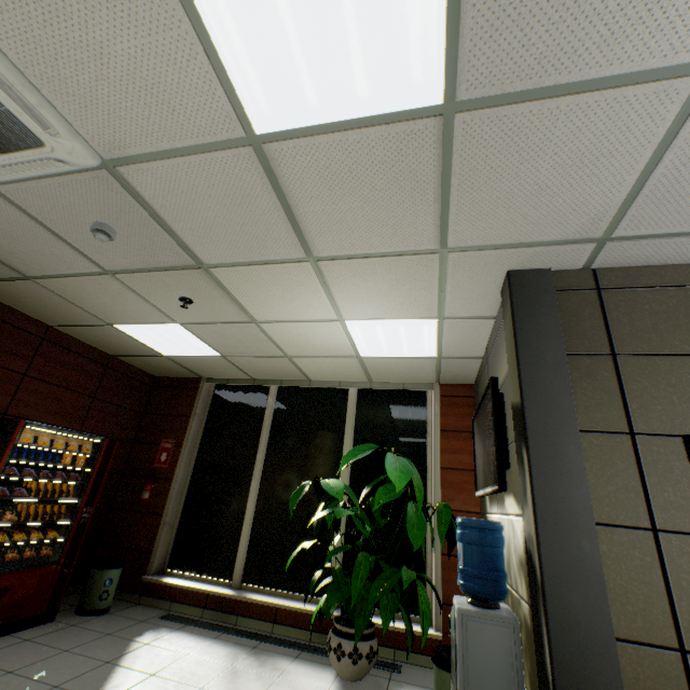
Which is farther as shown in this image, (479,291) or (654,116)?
(479,291)

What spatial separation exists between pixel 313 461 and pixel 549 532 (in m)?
3.78

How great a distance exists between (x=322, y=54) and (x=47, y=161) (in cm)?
177

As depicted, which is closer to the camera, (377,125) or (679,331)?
(377,125)

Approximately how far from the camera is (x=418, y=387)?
17.0ft

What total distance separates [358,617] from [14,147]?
14.9ft

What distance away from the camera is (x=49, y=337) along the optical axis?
4578mm

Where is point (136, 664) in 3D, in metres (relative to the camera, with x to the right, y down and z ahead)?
(-1.94, 2.98, 3.21)

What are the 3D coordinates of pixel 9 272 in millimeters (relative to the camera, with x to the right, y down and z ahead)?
(-3306, -716, 3396)

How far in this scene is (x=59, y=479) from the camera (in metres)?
3.97

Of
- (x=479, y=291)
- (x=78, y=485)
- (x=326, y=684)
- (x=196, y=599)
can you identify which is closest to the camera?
(x=479, y=291)

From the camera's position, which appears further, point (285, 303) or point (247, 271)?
point (285, 303)

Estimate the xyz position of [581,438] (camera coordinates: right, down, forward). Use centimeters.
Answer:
(141, 56, 206)

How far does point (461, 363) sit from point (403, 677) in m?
3.38

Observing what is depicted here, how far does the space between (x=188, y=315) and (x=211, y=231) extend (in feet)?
5.31

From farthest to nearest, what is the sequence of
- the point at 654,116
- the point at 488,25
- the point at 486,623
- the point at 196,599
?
1. the point at 196,599
2. the point at 486,623
3. the point at 654,116
4. the point at 488,25

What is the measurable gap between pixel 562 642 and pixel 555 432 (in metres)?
1.02

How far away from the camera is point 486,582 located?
7.13 feet

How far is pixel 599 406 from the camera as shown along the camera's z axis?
211cm

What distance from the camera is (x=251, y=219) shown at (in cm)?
239

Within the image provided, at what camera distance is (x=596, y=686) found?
63.1 inches

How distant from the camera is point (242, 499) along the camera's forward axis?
5230 mm

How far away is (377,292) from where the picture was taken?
3.07 meters
